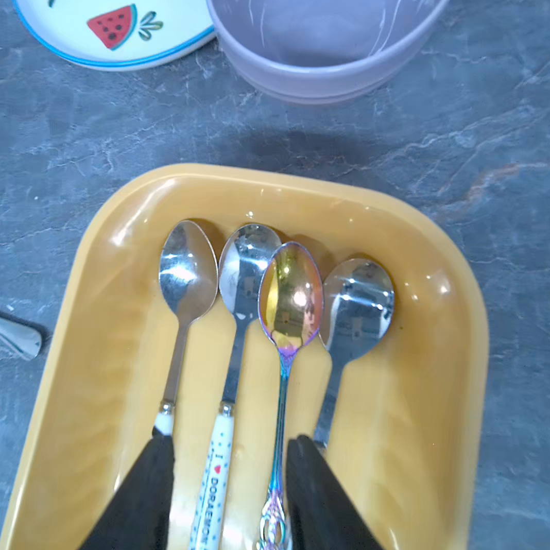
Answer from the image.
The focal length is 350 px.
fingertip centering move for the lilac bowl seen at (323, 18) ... right by 0.05 m, up by 0.11 m
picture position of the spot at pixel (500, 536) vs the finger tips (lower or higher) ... lower
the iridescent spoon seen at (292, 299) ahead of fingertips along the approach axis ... 0.09 m
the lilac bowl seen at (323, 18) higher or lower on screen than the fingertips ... higher
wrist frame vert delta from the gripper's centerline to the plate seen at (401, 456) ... down by 0.06 m
